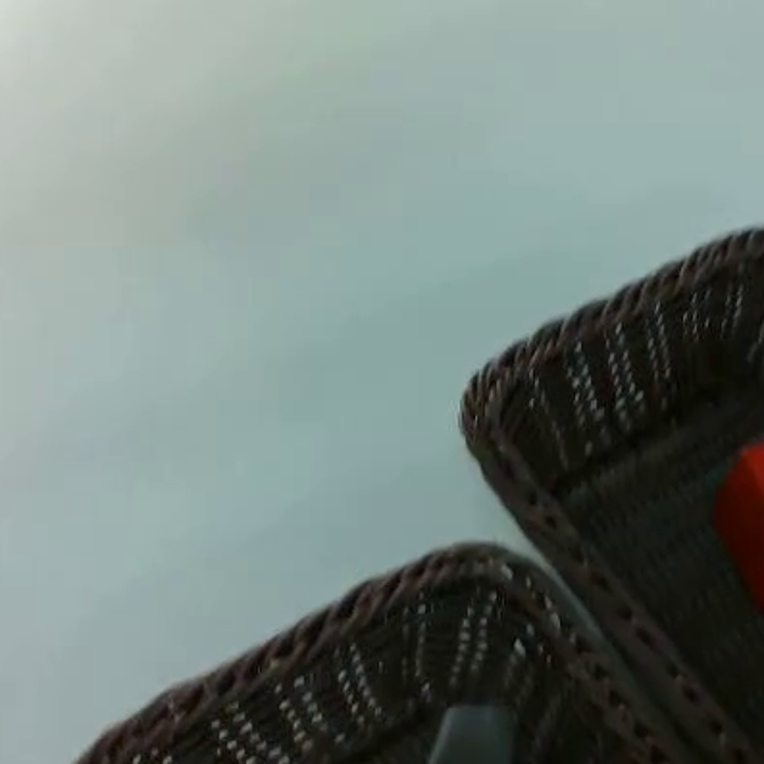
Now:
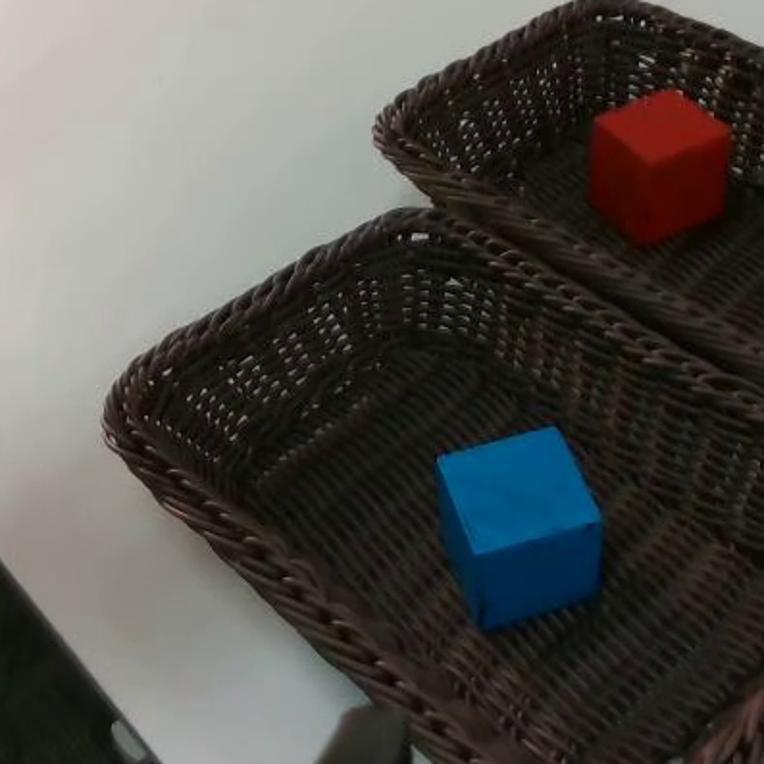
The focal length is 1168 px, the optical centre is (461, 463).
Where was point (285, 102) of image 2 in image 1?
[374, 234]
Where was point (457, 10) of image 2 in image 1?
[605, 126]
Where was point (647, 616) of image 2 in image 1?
out of view
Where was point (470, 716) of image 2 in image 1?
out of view
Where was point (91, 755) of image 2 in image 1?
hidden
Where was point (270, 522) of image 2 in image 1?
out of view
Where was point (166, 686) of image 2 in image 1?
out of view
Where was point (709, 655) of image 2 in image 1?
out of view
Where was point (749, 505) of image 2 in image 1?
out of view
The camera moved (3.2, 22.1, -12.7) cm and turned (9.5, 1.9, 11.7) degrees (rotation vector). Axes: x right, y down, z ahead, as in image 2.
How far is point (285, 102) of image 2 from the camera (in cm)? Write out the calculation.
Match in image 1: (374, 234)
Lens distortion: small
Corrected for the turn = (374, 234) rotated by (-9.5, -1.9, -11.7) degrees = (312, 455)
Parallax in y = 455 - 102 = 353 px
Pixels from centre = 455 - 463 = -8 px
Depth = (focal length · move down - pixels from centre · move ahead) / parallax = (1168 · 22.1 - (-8) · (-12.7)) / 353 = (25812.8 - 101.6) / 353 = 25711.2 / 353 = 72.8 cm
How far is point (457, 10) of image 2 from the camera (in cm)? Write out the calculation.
Match in image 1: (605, 126)
Lens distortion: small
Corrected for the turn = (605, 126) rotated by (-9.5, -1.9, -11.7) degrees = (512, 310)
Parallax in y = 310 - 10 = 300 px
Pixels from centre = 310 - 463 = -153 px
Depth = (focal length · move down - pixels from centre · move ahead) / parallax = (1168 · 22.1 - (-153) · (-12.7)) / 300 = (25812.8 - 1943.1) / 300 = 23869.7 / 300 = 79.6 cm
